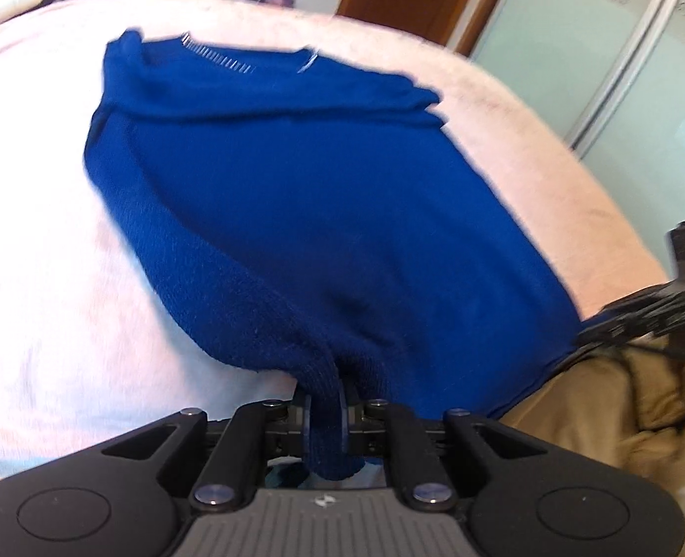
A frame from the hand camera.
(1) Is the dark blue knitted sweater at x=308, y=179 nearer than 10 centimeters to the camera or not? Format: JSON
Solution: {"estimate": false}
(2) Could you work out the distance between point x=440, y=278 and the dark blue knitted sweater at x=308, y=179? I need it in centimeters. Format: JSON
Solution: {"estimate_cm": 12.4}
(3) Determine the additional camera distance of point x=149, y=31 over the pale pink sheet at x=21, y=263. I need it in centimeters. Format: JSON
Solution: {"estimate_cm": 26.3}
(4) Compare point x=497, y=60 with point x=187, y=73: which one is closer to the camera? Format: JSON
Solution: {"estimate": "point x=187, y=73"}
(5) Point x=212, y=282 and point x=440, y=278: which is further from the camera? Format: JSON
Solution: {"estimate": "point x=440, y=278"}
(6) Can you tell if point x=343, y=186 is more than 52 centimeters away from the camera? Format: JSON
Solution: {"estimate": false}
